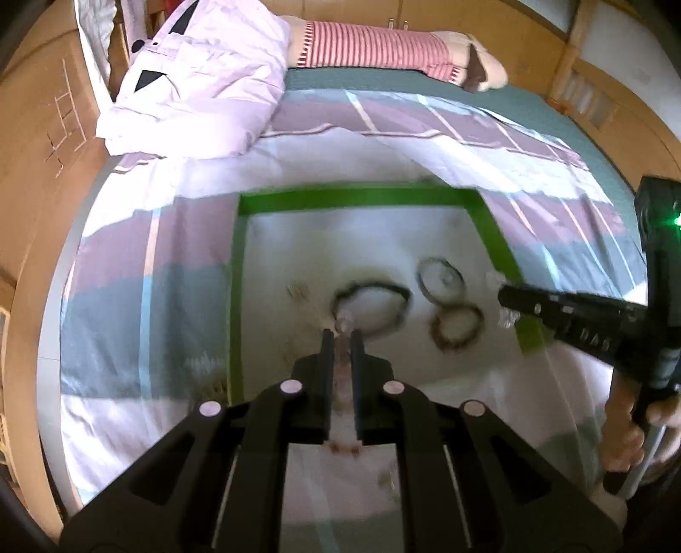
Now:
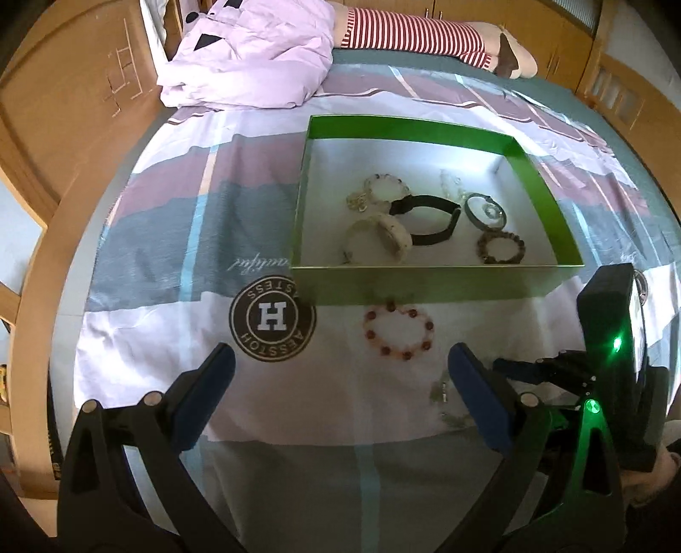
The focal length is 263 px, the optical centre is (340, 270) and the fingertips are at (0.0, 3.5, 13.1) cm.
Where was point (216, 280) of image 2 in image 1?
[171, 379]
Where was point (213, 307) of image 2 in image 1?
[172, 409]
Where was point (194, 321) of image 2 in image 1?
[158, 419]
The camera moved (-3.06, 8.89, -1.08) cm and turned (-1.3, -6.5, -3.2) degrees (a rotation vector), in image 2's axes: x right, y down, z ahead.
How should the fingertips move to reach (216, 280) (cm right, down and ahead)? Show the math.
In image 1: (171, 379)
Lens distortion: too large to triangulate
Estimated depth ≈ 23.8 cm
Right of the camera ≈ -12.2 cm
Down from the camera ≈ 0.9 cm
Offset = (right, down, depth) − fingertips = (-12.2, 0.9, 23.8) − (0.0, 3.5, 13.1) = (-12.2, -2.6, 10.7) cm
Between the fingers? no
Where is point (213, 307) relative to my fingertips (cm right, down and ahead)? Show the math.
In image 1: (172, 409)
Lens distortion: too large to triangulate
Estimated depth ≈ 22.1 cm
Right of the camera ≈ -11.8 cm
Down from the camera ≈ 3.4 cm
Offset = (right, down, depth) − fingertips = (-11.8, 3.4, 22.1) − (0.0, 3.5, 13.1) = (-11.8, -0.1, 9.0) cm
Between the fingers? no
